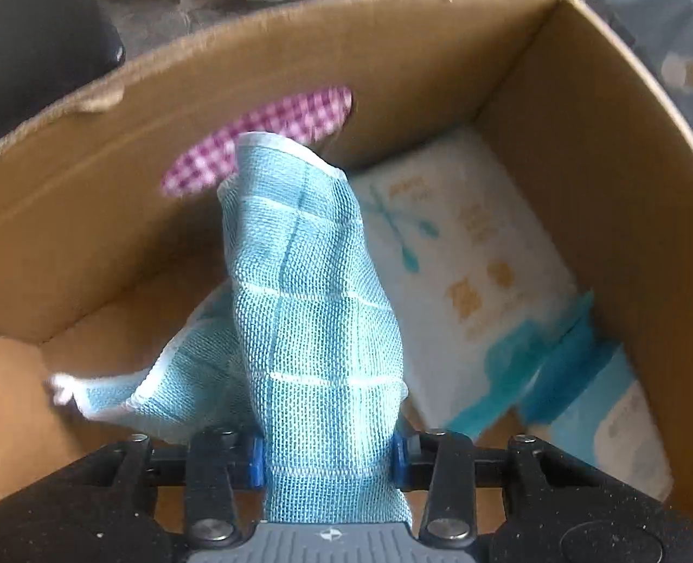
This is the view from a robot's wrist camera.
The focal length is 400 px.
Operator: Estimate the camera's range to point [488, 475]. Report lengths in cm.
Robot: 8.6 centimeters
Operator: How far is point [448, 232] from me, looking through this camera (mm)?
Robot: 208 millimeters
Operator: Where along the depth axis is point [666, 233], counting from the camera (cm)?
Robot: 15.6 centimeters
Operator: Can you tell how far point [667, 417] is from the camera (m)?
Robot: 0.181 meters
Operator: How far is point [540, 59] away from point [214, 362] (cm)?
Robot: 21.5 centimeters
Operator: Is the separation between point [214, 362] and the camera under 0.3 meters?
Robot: yes
